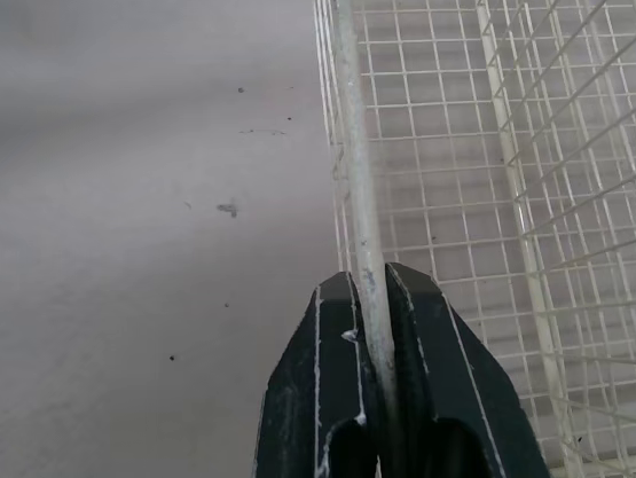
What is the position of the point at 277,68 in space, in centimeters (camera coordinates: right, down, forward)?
(-1.6, -6.9, 18.0)

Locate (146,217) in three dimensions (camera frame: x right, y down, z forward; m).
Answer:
(-0.063, -0.008, 0.164)

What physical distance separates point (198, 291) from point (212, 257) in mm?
13

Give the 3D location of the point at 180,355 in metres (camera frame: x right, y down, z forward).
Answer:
(-0.047, 0.040, 0.153)

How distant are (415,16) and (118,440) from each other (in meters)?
0.20

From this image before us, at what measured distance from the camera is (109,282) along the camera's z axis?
15.9 cm

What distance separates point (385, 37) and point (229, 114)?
0.239 feet

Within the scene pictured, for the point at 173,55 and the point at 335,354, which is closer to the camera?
the point at 335,354

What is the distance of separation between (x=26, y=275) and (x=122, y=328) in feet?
0.13

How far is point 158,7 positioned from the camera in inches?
7.27

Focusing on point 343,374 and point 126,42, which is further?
point 126,42

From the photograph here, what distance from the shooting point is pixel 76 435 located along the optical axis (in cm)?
14.7

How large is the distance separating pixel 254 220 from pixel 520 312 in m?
0.10

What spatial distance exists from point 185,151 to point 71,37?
6.9 cm

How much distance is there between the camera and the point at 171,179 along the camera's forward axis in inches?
6.61

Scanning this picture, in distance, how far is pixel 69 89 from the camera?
17.5cm

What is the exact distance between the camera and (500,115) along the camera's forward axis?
0.581ft

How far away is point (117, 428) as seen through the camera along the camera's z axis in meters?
0.15

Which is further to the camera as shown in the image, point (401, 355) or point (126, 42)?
point (126, 42)

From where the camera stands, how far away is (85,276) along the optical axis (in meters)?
0.16

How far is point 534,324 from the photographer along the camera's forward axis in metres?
0.16
